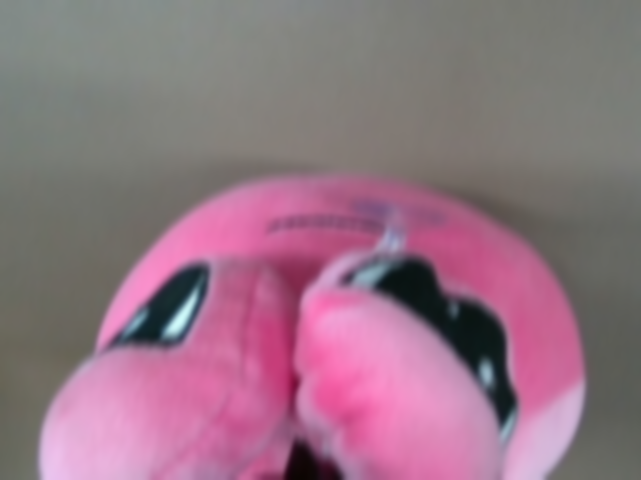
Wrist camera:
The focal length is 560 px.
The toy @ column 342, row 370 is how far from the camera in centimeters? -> 10.3
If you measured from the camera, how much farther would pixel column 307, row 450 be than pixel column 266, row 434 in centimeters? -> 2.8
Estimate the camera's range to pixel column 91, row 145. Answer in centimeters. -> 28.1
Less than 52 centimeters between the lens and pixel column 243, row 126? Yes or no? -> yes
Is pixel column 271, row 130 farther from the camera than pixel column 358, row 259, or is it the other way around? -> pixel column 271, row 130
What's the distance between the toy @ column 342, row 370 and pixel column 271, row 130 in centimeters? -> 18.0
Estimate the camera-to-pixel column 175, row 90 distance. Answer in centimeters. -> 26.7
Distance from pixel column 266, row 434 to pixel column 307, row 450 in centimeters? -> 3.2
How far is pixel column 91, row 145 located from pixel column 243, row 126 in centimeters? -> 7.6
